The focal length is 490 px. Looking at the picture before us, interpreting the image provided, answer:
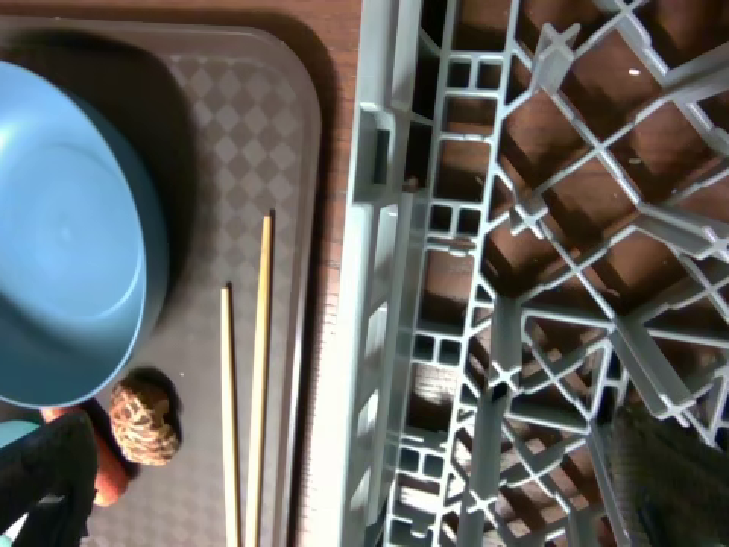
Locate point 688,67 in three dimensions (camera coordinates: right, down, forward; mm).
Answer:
(117, -74, 177)

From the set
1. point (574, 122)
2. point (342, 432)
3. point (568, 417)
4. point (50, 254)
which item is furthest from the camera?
point (50, 254)

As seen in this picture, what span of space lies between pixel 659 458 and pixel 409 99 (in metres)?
0.15

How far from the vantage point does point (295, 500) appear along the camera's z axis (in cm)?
32.1

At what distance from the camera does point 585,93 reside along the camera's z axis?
0.22m

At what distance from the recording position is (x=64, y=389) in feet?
0.96

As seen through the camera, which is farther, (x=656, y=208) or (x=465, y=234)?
(x=465, y=234)

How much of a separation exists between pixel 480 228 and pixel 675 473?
17.0 centimetres

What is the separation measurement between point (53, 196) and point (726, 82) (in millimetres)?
355

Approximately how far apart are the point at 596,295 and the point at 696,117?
8.4 cm

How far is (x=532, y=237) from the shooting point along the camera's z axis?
24.4 centimetres

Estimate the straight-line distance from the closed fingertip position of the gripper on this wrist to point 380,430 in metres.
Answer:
0.14

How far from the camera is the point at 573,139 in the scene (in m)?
0.23

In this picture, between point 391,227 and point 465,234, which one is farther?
point 465,234

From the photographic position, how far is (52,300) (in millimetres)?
336

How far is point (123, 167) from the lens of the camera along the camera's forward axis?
0.832 feet

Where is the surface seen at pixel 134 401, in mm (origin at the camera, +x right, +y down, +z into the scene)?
(-146, 82, 310)

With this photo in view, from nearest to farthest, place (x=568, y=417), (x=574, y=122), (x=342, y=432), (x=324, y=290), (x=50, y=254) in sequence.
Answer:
(x=342, y=432) < (x=574, y=122) < (x=568, y=417) < (x=324, y=290) < (x=50, y=254)

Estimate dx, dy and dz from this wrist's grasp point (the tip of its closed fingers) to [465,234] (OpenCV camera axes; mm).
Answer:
(51, -53, 146)

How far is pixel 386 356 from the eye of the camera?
215mm

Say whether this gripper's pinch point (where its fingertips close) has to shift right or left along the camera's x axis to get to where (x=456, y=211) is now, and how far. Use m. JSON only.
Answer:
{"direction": "right", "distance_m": 0.046}

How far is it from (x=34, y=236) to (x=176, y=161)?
0.411 feet

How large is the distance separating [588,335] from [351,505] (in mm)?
138

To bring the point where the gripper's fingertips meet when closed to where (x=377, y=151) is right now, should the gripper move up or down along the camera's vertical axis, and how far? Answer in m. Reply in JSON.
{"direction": "up", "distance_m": 0.077}

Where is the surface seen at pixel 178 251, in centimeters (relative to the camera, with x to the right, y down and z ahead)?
(-11.5, -1.4, 30.3)

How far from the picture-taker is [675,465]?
0.236 feet

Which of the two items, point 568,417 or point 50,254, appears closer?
point 568,417
